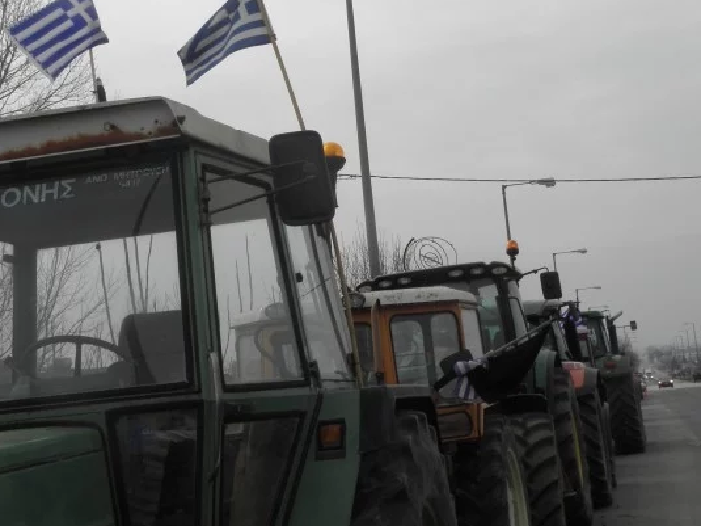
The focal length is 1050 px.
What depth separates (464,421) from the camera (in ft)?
22.8

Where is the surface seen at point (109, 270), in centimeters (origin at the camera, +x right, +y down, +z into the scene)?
(-83, 3, 356)

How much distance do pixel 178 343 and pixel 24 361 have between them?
1.84 ft

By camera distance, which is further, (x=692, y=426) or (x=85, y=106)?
(x=692, y=426)

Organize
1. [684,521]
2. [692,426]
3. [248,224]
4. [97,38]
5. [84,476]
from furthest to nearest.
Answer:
[692,426], [684,521], [97,38], [248,224], [84,476]

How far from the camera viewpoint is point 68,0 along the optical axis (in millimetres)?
6656

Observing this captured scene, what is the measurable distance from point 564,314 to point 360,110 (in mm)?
5909

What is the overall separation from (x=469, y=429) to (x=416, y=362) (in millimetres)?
1030

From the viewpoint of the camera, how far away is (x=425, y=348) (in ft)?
25.7

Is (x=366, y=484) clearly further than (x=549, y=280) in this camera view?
No

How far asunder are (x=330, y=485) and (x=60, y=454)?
45.5 inches

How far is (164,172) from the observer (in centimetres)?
361

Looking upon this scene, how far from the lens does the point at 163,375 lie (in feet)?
11.2

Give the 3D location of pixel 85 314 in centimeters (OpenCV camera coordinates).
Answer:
(-89, 17, 351)

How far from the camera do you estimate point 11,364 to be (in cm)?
353

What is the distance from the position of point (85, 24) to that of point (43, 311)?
11.5ft

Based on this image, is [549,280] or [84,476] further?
[549,280]

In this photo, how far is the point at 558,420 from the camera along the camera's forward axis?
31.2 ft

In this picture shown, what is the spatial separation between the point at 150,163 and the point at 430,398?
2.25 metres

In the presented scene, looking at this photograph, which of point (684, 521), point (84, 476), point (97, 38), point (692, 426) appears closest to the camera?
point (84, 476)

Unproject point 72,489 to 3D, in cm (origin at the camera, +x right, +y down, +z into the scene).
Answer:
(-85, 70, 319)

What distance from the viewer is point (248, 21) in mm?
5811

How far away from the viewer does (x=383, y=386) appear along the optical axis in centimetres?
454
